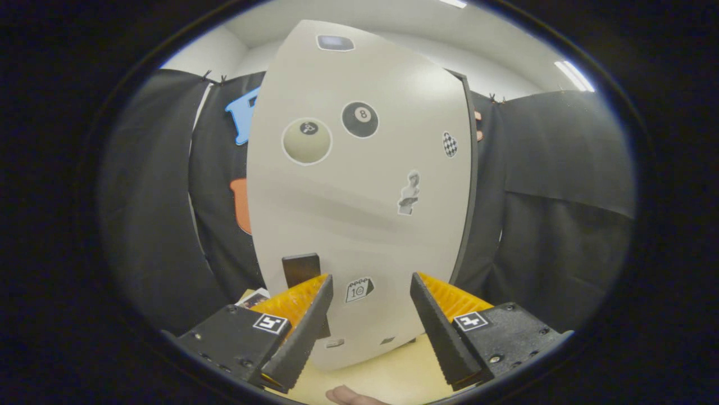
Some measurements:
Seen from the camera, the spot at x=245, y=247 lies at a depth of 0.744m.
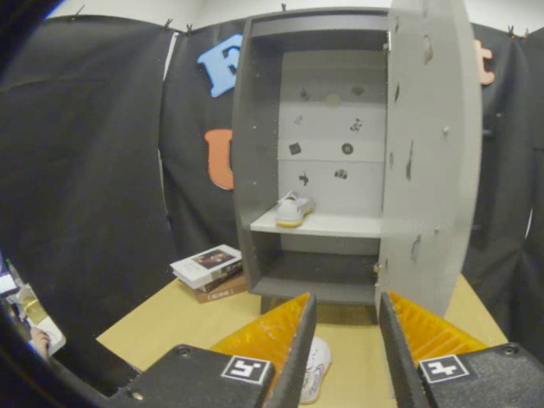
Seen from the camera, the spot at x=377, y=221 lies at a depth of 0.642m.
